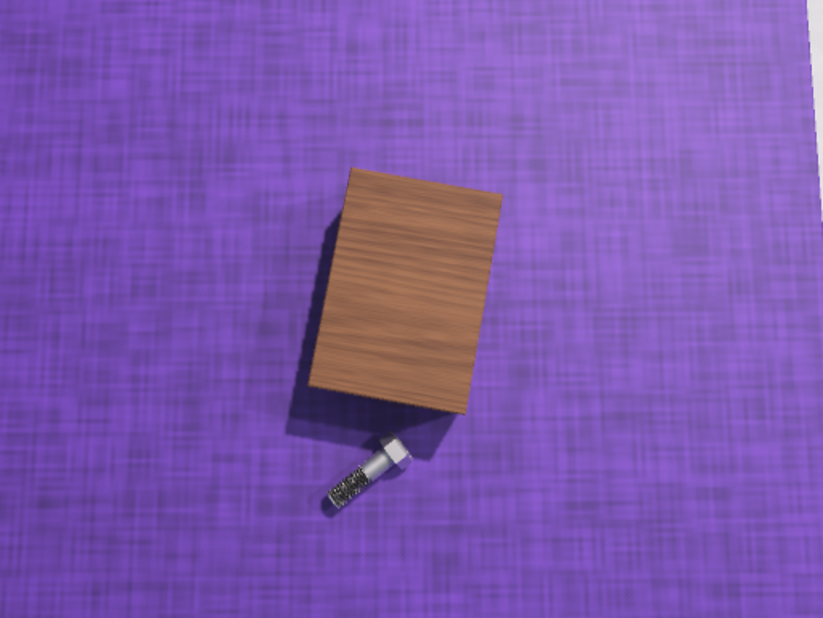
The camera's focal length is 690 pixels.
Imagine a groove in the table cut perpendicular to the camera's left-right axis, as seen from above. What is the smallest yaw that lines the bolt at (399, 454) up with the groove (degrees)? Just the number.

51

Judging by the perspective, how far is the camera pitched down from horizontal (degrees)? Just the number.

84

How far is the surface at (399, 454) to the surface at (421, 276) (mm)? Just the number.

98

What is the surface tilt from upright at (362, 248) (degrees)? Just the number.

90

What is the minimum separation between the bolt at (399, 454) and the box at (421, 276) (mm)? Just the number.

17

